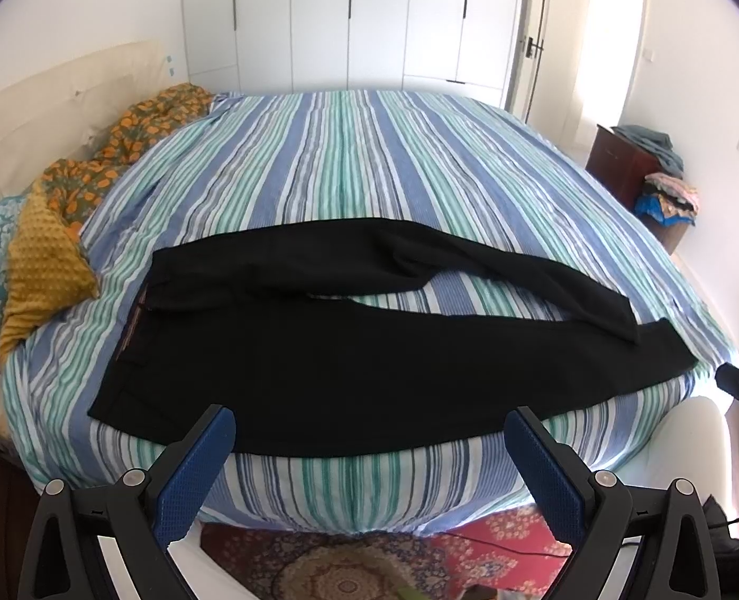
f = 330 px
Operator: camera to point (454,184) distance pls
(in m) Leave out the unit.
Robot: 0.722
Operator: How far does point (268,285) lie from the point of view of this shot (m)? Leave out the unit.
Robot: 0.442
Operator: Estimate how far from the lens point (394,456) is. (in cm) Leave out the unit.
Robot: 29.5
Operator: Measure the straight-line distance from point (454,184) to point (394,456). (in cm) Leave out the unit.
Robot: 63.1
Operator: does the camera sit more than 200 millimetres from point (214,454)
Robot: No
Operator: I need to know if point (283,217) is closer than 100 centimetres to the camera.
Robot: Yes
